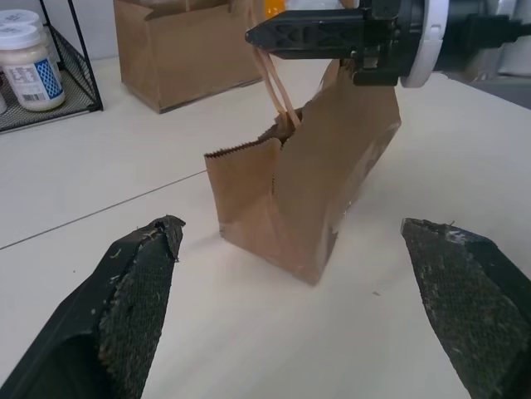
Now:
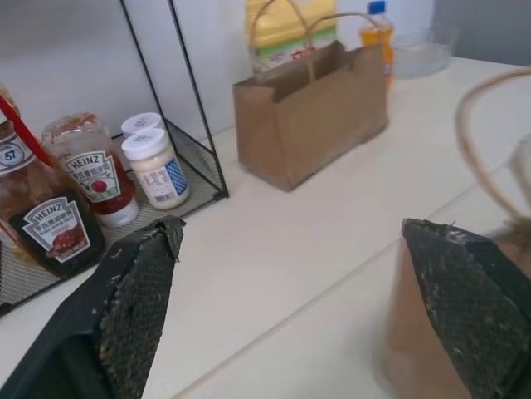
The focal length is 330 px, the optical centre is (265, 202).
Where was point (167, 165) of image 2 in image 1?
[37, 64]
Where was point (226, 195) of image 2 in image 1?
[101, 108]
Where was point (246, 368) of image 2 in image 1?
[70, 233]
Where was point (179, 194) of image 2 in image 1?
[51, 97]
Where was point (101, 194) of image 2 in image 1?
out of view
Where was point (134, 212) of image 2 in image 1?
[2, 108]
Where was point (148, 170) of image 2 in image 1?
[14, 64]
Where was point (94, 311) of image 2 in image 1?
on the gripper
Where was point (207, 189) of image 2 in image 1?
[82, 98]
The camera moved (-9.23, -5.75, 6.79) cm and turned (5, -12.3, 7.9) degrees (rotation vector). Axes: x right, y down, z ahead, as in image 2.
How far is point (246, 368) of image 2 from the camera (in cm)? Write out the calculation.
Same point in image 1: (70, 233)
Lens distortion: small
Corrected for the turn = (70, 233) rotated by (-5, 12.3, -7.9) degrees = (161, 278)
Parallax in y = 278 − 368 = -90 px
Pixels from centre = 278 − 202 = 76 px
Depth = (focal length × move down − pixels from centre × move ahead) / parallax = (330 × (-5.75) − 76 × 6.79) / (-90) = (-1897.5 − 516.04) / (-90) = -2413.54 / (-90) = 26.8 cm
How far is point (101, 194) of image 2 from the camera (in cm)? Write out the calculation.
Same point in image 1: out of view, so can't triangulate
Depth ≈ 41.4 cm
